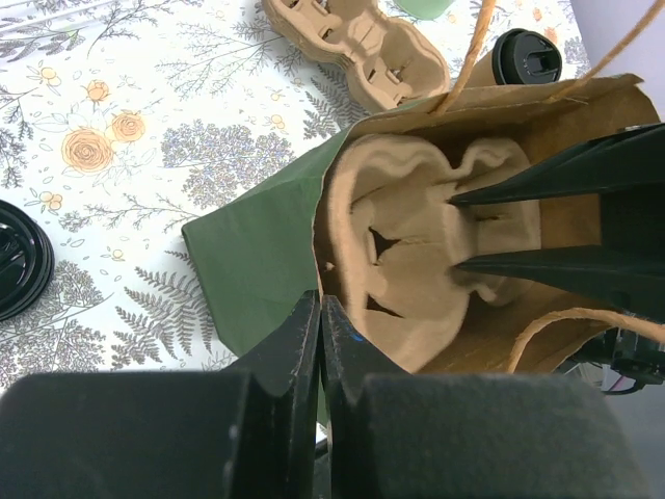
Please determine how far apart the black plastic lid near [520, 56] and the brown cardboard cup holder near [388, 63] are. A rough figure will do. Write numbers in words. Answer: fourteen centimetres
